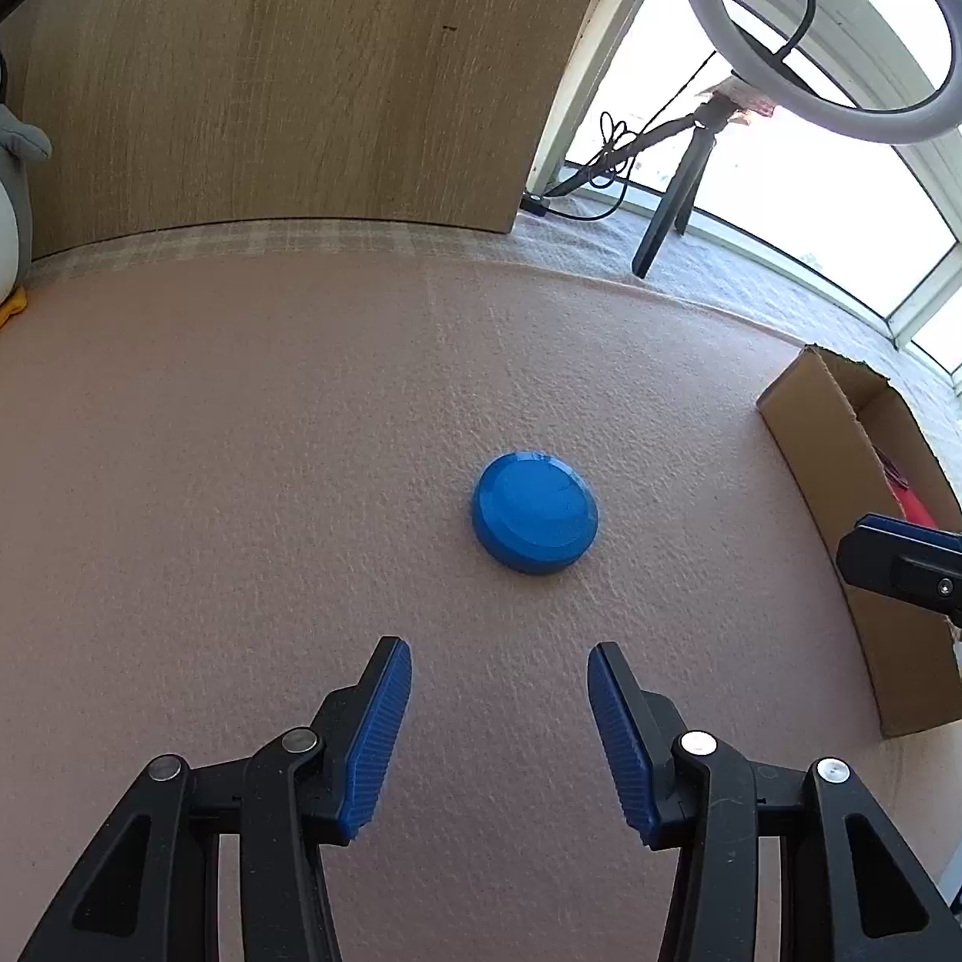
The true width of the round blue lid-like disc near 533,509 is 49 millimetres.
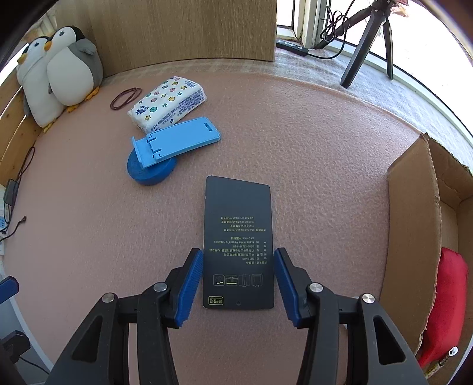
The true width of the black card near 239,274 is 48 millimetres.
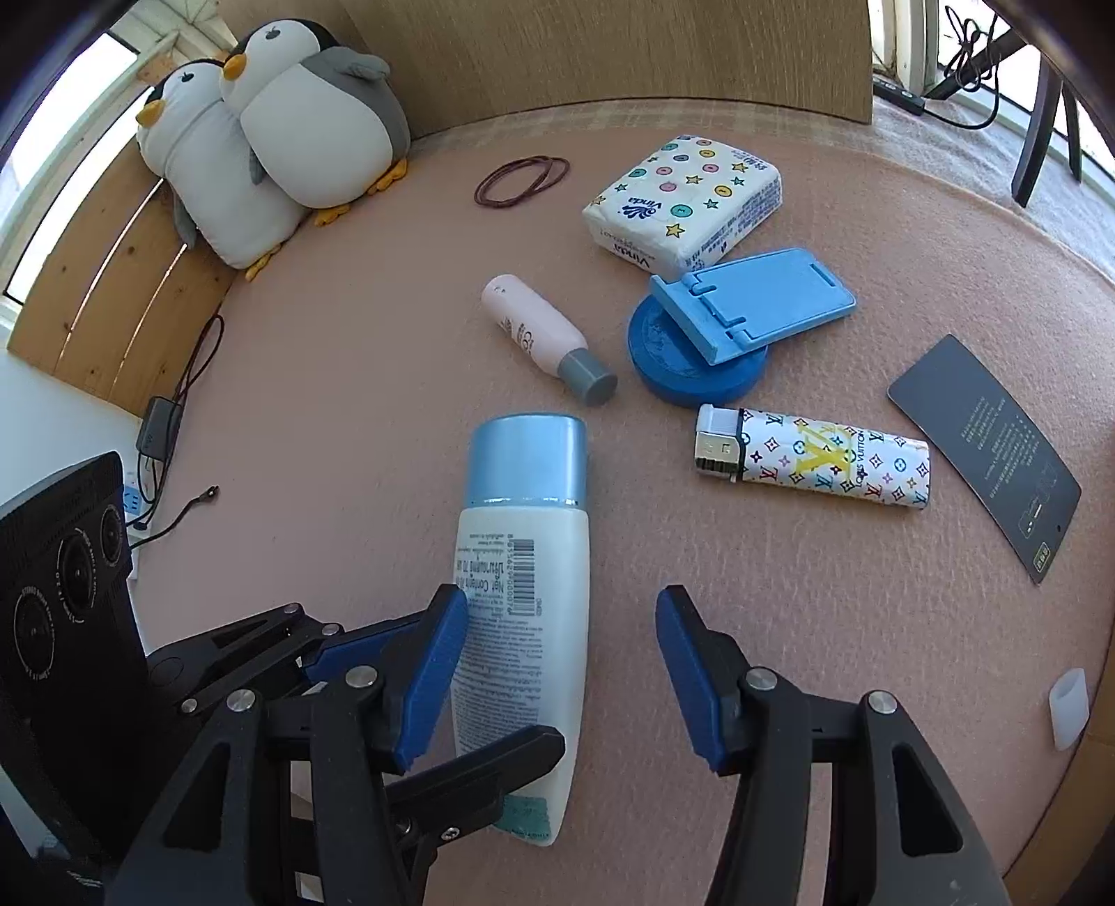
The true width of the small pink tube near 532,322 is 19 millimetres.
